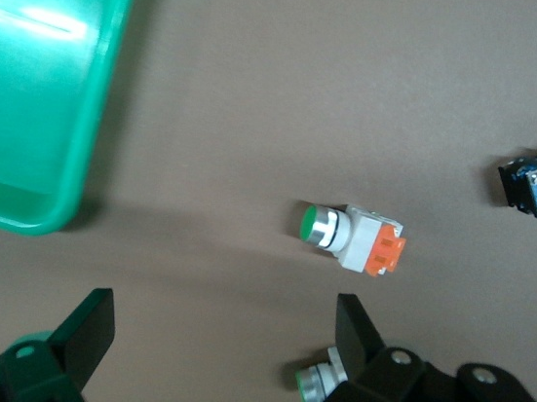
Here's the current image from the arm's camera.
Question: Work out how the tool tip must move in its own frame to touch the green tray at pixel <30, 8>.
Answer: 0.125 m to the left, 0.157 m up and 0.081 m forward

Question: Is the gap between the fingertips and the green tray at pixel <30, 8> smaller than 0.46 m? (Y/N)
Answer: Y

